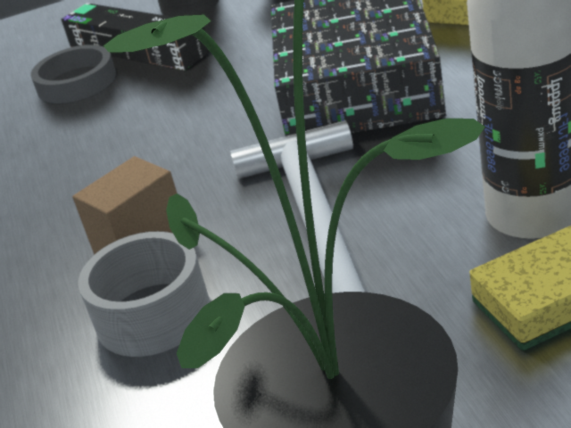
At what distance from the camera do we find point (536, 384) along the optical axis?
0.659m

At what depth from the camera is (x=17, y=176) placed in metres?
1.010

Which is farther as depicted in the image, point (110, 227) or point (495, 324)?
point (110, 227)

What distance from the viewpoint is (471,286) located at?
0.725 metres

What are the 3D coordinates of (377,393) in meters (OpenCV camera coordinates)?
(0.048, 0.092, 0.517)

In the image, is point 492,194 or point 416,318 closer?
point 416,318

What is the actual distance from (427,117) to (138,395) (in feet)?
1.308

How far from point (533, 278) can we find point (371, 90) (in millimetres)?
297

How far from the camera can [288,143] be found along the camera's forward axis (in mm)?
915

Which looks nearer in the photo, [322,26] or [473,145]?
[473,145]

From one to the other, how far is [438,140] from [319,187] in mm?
444

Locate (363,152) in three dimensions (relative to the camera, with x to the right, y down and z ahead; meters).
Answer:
(0.072, -0.056, 0.925)

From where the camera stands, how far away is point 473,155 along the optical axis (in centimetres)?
88.8

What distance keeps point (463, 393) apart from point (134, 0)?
84.2 centimetres

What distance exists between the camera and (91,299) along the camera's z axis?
743 millimetres

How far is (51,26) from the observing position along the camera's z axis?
4.306ft

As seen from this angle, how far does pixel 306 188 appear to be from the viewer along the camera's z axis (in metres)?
0.467
